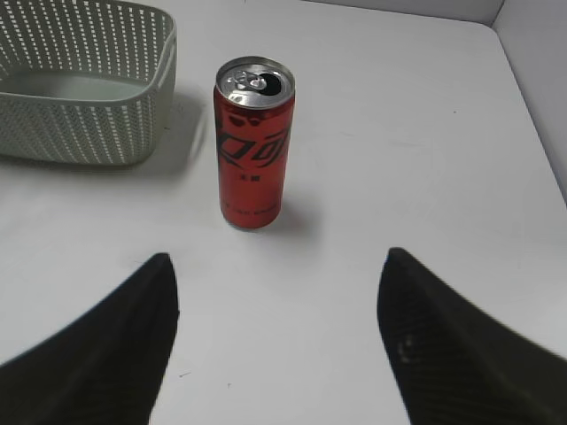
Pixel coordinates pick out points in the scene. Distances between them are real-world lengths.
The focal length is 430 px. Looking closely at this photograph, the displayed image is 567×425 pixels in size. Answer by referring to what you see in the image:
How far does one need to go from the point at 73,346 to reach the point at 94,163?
1.184 feet

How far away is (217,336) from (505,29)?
1.945ft

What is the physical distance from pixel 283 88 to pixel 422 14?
0.483 m

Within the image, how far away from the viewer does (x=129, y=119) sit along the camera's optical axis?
0.355 m

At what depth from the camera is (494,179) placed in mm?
448

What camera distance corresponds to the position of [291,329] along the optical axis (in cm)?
32.9

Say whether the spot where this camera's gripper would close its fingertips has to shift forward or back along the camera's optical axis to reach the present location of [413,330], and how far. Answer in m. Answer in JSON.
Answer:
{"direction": "back", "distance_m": 0.024}

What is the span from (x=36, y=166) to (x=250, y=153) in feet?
0.776

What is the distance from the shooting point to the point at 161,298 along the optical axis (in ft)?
0.343

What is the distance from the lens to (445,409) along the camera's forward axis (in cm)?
8.1

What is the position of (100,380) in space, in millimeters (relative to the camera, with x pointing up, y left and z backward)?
(-30, 30, -72)

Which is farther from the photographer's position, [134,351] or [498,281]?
[498,281]

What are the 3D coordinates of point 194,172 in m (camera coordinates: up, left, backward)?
(0.024, 0.089, -0.425)

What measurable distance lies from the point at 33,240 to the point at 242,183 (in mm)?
184

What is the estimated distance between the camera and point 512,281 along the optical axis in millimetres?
371

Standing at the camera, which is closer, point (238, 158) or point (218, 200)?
point (238, 158)

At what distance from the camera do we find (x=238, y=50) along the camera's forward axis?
0.569 meters

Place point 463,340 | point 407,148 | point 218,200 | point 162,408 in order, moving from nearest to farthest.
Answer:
point 463,340 < point 162,408 < point 218,200 < point 407,148

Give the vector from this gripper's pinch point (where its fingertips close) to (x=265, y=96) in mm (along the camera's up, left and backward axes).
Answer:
(91, 12, -165)

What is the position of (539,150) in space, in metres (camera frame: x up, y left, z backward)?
(0.050, -0.280, -0.483)

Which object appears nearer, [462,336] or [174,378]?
[462,336]

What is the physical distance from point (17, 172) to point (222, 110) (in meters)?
0.242

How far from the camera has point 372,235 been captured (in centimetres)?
39.1

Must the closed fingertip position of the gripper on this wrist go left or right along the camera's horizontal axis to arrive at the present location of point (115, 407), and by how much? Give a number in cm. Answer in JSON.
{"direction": "left", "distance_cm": 2.9}

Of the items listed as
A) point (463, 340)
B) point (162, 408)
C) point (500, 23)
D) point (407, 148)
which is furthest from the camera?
point (500, 23)

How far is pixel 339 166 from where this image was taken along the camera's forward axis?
44.5cm

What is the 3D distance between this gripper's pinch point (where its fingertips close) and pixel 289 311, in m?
0.227
